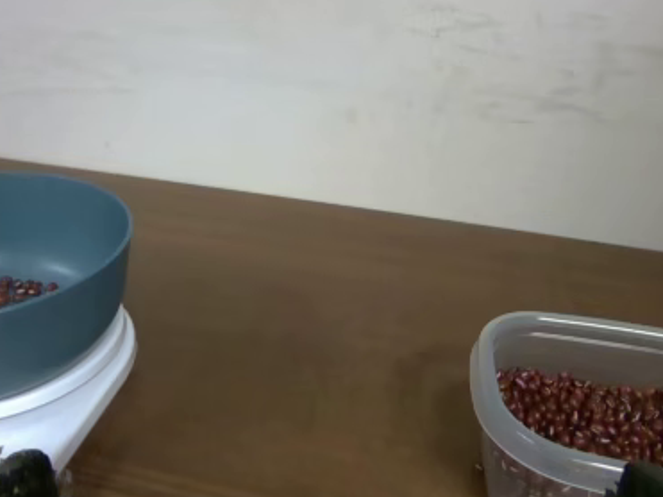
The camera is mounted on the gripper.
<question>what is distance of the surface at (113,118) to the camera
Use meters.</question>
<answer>About 0.640 meters.</answer>
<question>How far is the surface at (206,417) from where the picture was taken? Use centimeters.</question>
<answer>Estimated at 34.0 centimeters.</answer>
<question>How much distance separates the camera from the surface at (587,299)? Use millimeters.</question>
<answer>Roughly 498 millimeters from the viewpoint.</answer>
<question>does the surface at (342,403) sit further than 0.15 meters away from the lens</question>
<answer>yes</answer>
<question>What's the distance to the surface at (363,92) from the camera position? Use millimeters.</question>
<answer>582 millimeters.</answer>
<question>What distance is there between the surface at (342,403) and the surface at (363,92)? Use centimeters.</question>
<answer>That's roughly 33.7 centimeters.</answer>
